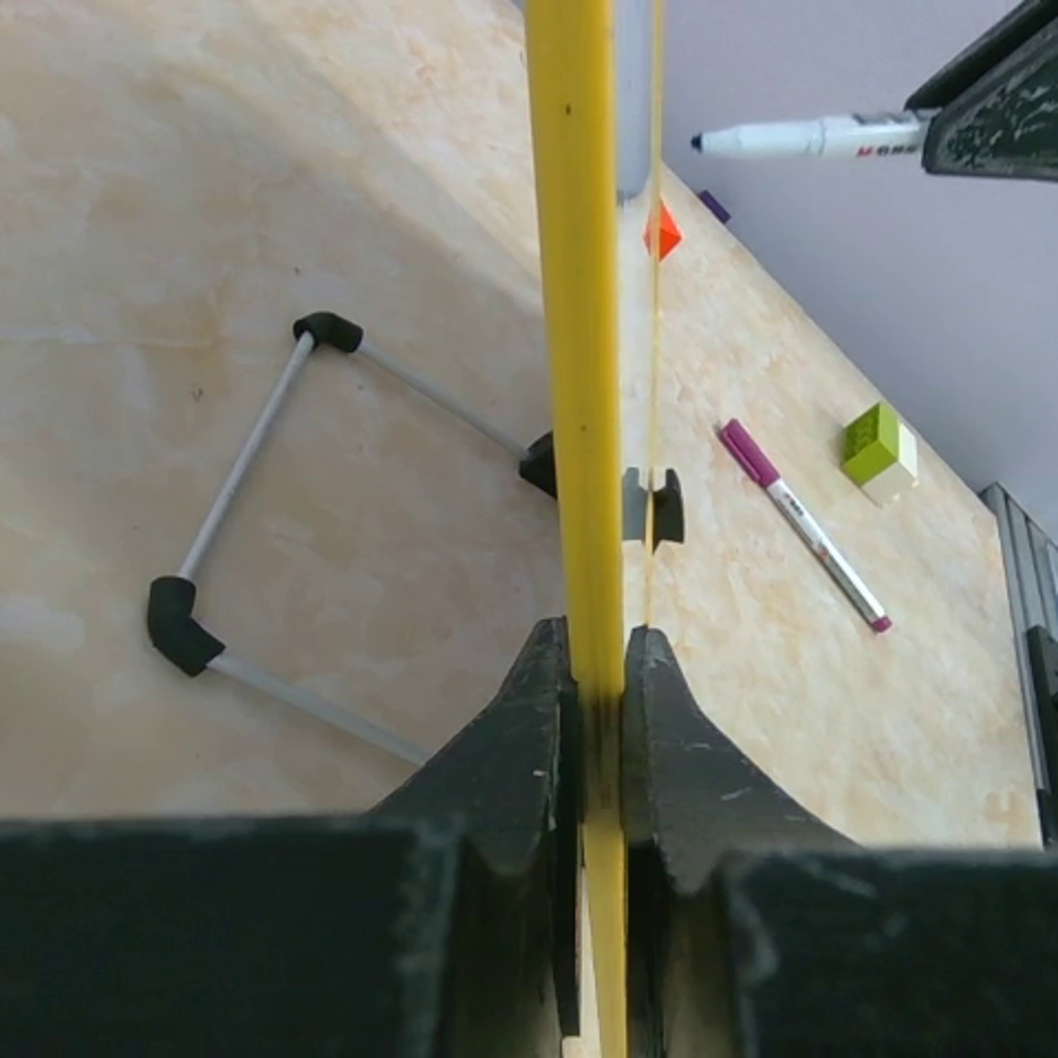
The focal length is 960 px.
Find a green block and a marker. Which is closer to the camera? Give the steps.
Green block: pixel (873, 450), depth ~ 62.1 cm
Marker: pixel (737, 439), depth ~ 52.7 cm
Depths: 52.7 < 62.1
Closer: marker
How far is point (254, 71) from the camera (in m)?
0.410
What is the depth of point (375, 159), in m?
0.440
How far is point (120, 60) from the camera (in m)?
0.351
